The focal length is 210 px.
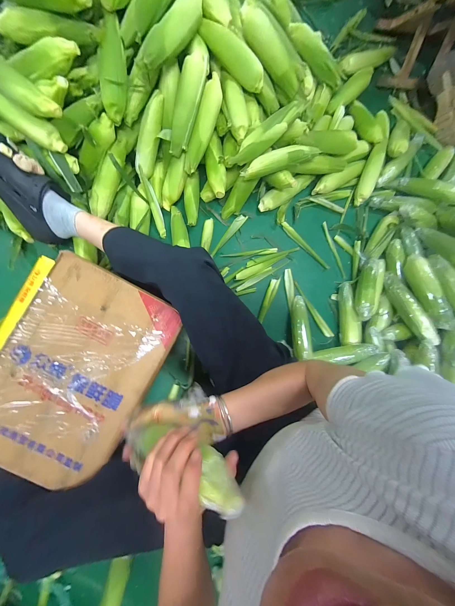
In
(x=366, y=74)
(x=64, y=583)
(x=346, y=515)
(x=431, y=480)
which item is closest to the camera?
(x=431, y=480)

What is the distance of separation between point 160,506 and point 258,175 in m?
0.697

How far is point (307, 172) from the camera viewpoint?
0.655 meters

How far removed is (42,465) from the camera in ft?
1.386

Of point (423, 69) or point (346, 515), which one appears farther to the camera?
point (423, 69)

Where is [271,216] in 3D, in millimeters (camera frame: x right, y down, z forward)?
(146, -288, 708)

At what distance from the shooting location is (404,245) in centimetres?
69.9

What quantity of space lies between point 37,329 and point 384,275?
93.7 centimetres

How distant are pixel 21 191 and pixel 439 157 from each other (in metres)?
1.250

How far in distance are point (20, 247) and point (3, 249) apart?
0.090 meters

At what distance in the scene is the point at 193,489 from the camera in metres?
0.209

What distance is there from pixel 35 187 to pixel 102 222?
0.157m

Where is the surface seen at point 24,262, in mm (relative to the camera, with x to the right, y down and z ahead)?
(-616, -124, 646)

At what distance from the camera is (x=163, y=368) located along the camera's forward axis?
2.126 ft

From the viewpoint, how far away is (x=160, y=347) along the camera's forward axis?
0.462 meters

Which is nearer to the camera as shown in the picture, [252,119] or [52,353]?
[52,353]

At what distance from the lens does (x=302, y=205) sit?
0.725 m

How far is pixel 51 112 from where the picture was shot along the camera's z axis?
439mm

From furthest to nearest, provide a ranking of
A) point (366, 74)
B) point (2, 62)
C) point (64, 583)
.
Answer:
point (366, 74) > point (64, 583) > point (2, 62)

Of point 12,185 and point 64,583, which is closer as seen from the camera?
point 12,185

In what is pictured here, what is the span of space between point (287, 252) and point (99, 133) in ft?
1.968

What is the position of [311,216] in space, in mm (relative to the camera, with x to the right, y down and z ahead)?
(286, -295, 726)

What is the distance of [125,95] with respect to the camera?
50.8cm
